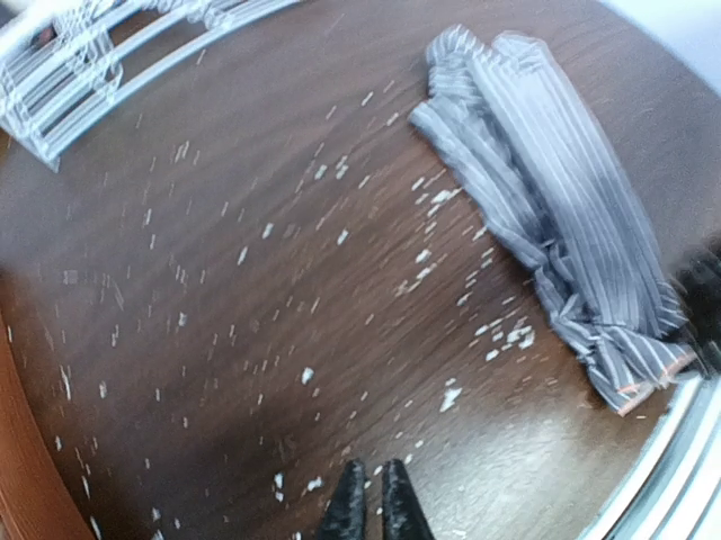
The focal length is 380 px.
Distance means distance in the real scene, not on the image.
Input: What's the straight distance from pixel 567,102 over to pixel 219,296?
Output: 27.4 centimeters.
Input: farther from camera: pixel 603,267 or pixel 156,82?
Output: Pixel 156,82.
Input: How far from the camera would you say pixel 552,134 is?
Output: 22.2 centimeters.
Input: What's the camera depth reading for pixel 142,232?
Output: 19.1 centimeters.
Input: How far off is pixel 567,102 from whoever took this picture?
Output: 24.1 centimeters.
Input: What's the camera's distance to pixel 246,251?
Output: 18.9 centimeters.
